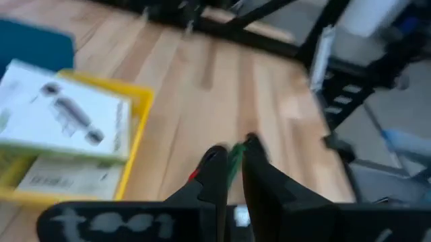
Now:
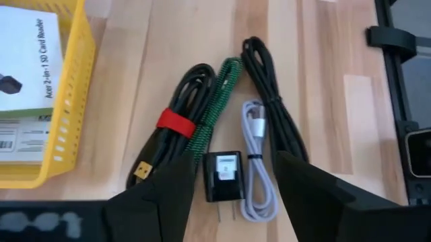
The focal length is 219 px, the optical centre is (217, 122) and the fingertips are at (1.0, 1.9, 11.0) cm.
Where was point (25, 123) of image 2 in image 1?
[87, 169]
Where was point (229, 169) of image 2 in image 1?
[244, 218]
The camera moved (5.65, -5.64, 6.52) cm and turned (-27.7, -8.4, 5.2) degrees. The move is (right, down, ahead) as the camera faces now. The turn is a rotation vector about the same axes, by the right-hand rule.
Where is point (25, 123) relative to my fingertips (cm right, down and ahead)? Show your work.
Same point in image 1: (87, 169)
Lens distortion: small
Corrected for the turn = (87, 169) rotated by (27.7, 8.4, -5.2) degrees = (127, 71)
Parallax in x = 127 − 25 = 102 px
Pixels from centre = 127 − 217 = -90 px
Depth = (focal length × move right − pixels from centre × move ahead) ÷ parallax = (219 × 5.65 − (-90) × 6.52) ÷ 102 = (1237.35 − (-586.8)) ÷ 102 = 1824.15 ÷ 102 = 17.9 cm
Right of the camera ≈ -15.9 cm
Down from the camera ≈ 0.1 cm
From the fingertips = (right, down, depth) − fingertips = (-15.9, 0.1, 17.9) − (1.0, 1.9, 11.0) = (-16.9, -1.8, 6.9) cm
If I closed now, would that point be between the fingertips? no
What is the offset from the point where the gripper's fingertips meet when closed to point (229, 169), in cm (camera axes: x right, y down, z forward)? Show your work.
Same point in image 1: (244, 218)
Lens distortion: small
Corrected for the turn = (244, 218) rotated by (27.7, 8.4, -5.2) degrees = (278, 104)
Parallax in y = 104 − 169 = -65 px
Pixels from centre = 104 − 122 = -18 px
Depth = (focal length × move down − pixels from centre × move ahead) ÷ parallax = (219 × (-5.64) − (-18) × 6.52) ÷ (-65) = (-1235.16 − (-117.36)) ÷ (-65) = -1117.8 ÷ (-65) = 17.2 cm
Right of the camera = (x − centre x) × depth ÷ focal length = (229 − 217) × 17.2 ÷ 219 = 0.9 cm
Down from the camera = (y − centre y) × depth ÷ focal length = (169 − 122) × 17.2 ÷ 219 = 3.7 cm
From the fingertips = (right, down, depth) − fingertips = (0.9, 3.7, 17.2) − (1.0, 1.9, 11.0) = (-0.1, 1.8, 6.2) cm
If I closed now, would that point be between the fingertips? no
